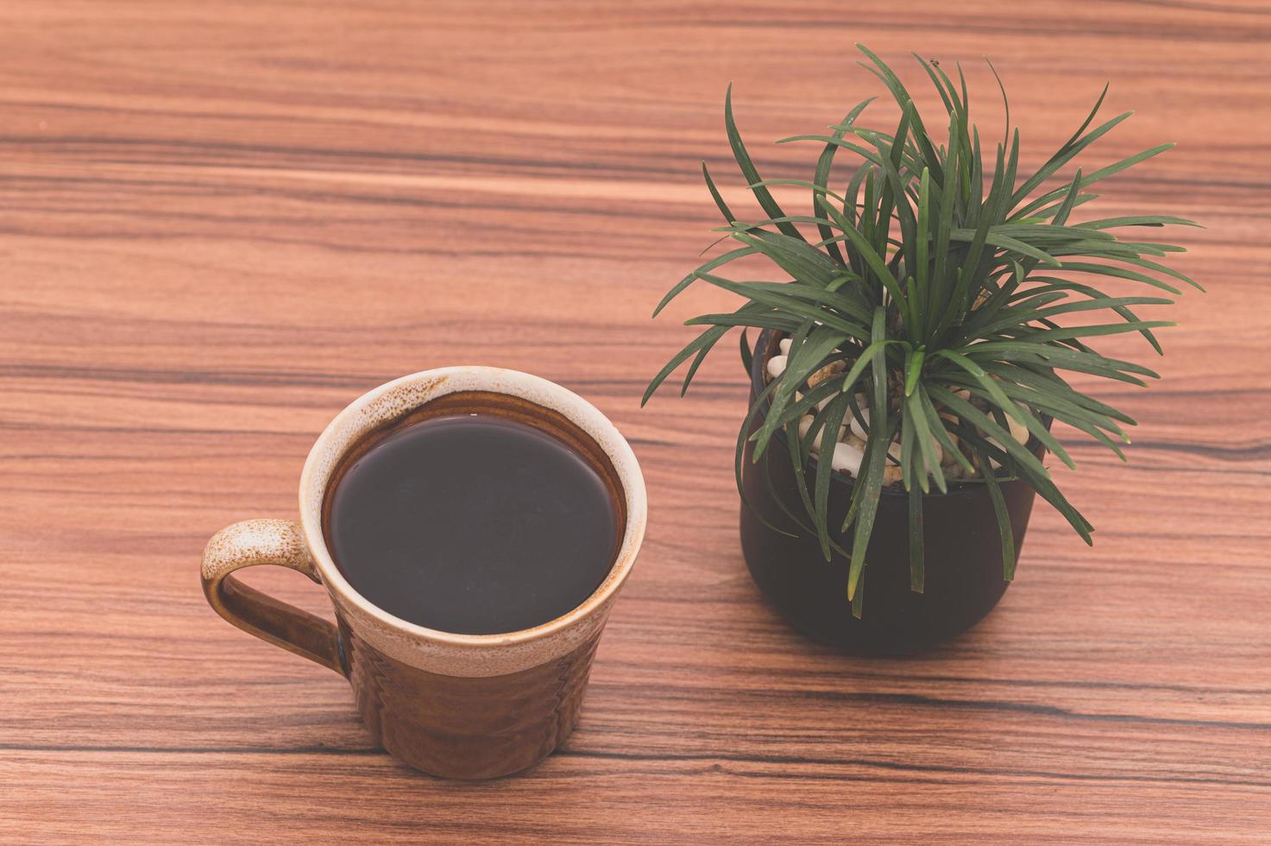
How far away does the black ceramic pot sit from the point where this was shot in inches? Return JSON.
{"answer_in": 22.2}
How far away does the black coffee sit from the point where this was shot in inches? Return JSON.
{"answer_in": 21.4}
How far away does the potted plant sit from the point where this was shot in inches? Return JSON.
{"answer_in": 20.5}
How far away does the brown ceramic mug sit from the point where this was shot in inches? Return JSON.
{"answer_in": 20.6}
